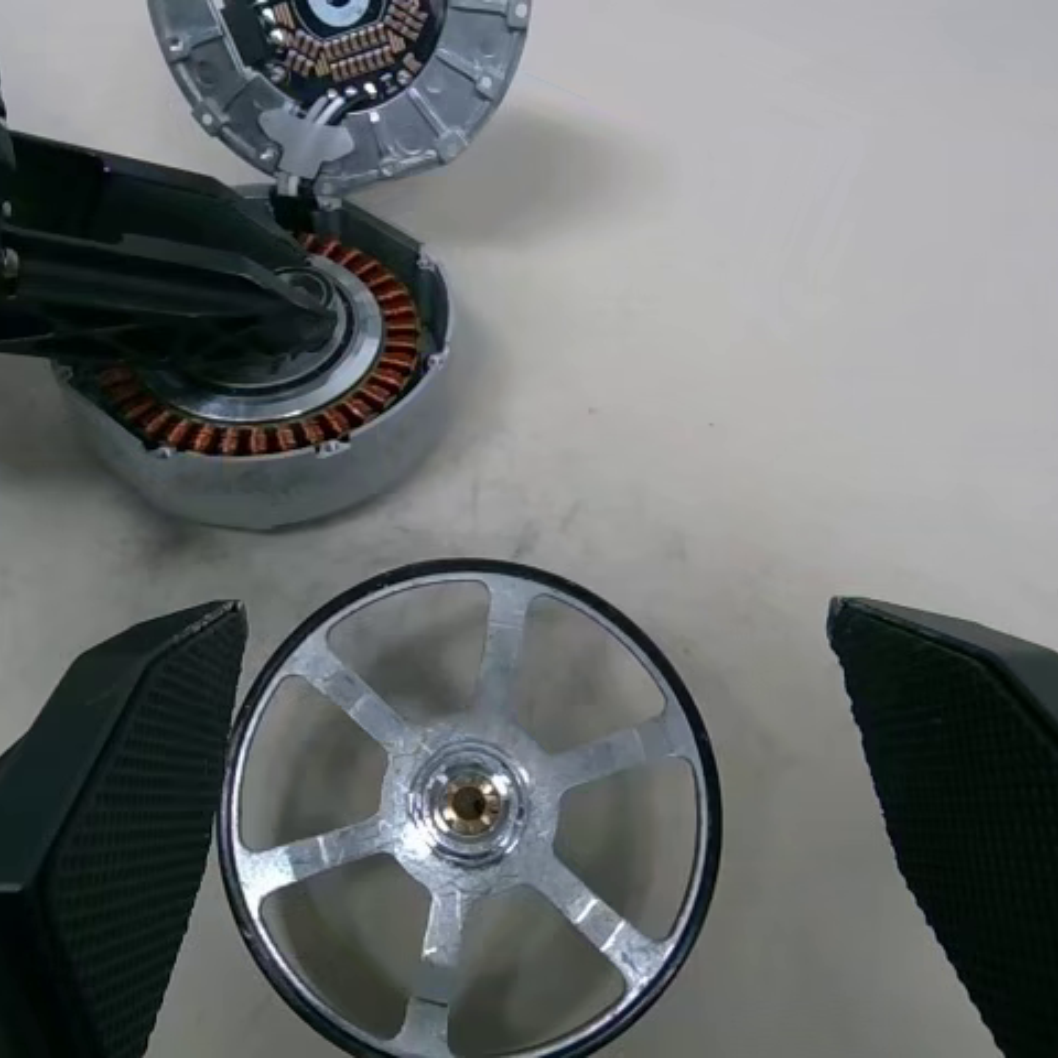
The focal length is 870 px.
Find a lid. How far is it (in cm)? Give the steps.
Position in the image: (331, 93)
Edges: (190, 98), (501, 98)
Apparent size = 501 - 190 = 311 px
Physical size ≈ 7.9 cm
Depth = focal length × physical size / apparent size = 870 × 7.9 / 311 = 22.1 cm
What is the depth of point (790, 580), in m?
0.198
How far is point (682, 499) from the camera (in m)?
0.209
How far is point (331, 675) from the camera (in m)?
0.153
